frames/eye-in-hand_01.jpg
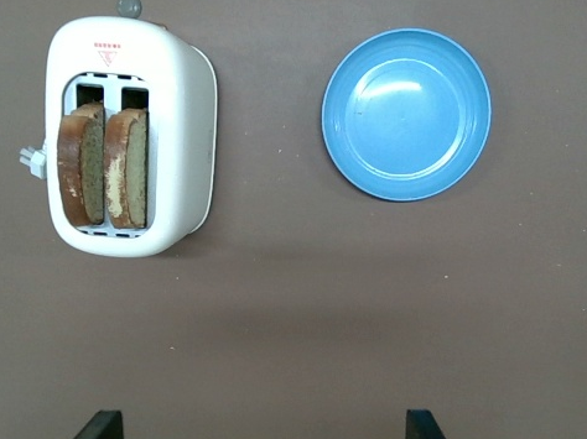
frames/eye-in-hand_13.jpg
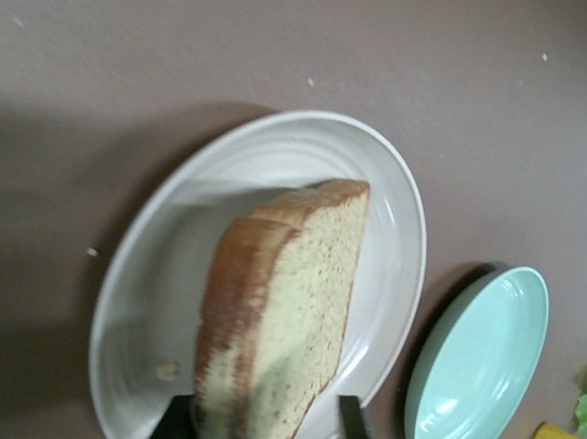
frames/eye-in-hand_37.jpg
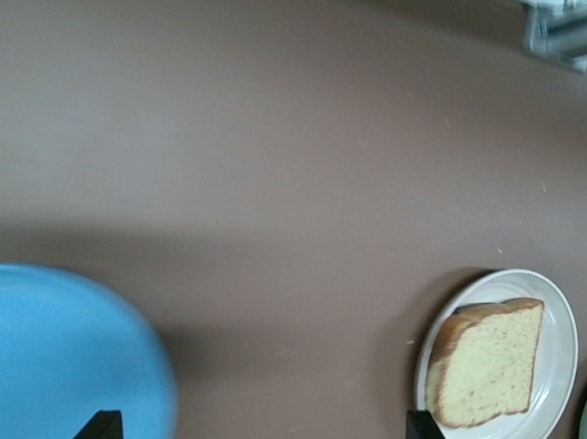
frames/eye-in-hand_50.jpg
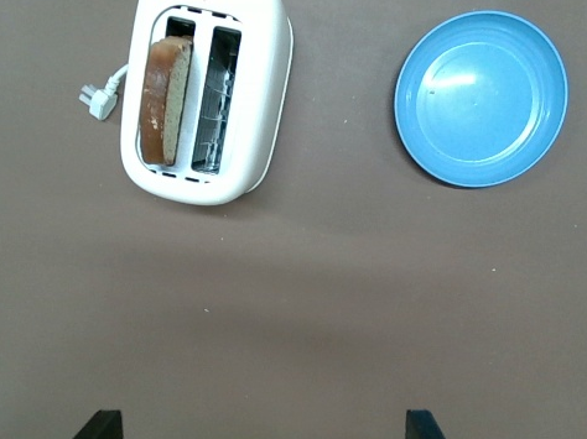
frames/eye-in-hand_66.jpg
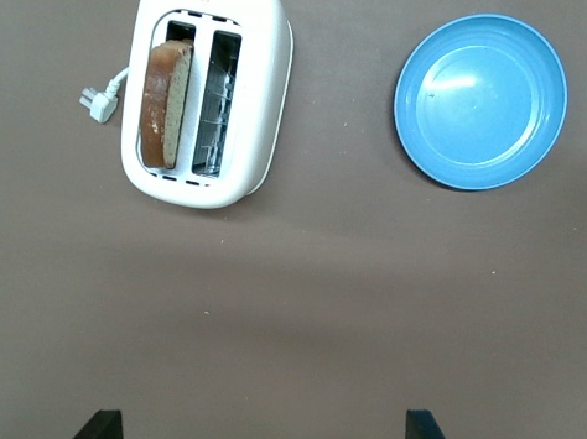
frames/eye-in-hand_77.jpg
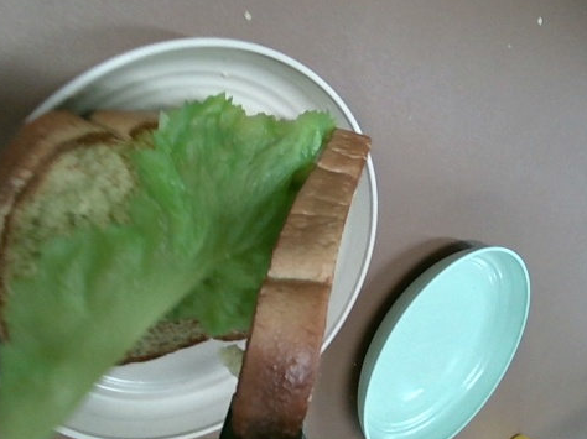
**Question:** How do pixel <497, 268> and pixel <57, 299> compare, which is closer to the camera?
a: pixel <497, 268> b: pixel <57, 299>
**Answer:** b: pixel <57, 299>

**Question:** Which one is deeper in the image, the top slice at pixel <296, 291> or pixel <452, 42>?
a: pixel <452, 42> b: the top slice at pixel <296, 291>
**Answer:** a: pixel <452, 42>

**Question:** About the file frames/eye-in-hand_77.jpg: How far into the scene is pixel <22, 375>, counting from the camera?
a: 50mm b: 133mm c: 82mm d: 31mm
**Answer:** b: 133mm

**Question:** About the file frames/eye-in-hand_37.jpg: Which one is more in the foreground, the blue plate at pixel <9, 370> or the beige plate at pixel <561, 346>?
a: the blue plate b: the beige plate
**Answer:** a: the blue plate

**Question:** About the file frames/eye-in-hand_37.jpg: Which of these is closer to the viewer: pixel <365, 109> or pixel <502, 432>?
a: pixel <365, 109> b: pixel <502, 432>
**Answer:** a: pixel <365, 109>

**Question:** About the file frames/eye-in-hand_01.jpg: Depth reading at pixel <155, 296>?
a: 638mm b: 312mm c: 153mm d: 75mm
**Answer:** a: 638mm

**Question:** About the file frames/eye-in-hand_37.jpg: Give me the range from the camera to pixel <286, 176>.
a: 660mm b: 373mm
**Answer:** b: 373mm

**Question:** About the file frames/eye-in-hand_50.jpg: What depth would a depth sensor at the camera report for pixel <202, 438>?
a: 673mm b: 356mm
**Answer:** a: 673mm

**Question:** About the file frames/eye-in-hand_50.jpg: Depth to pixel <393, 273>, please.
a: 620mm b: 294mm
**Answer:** a: 620mm

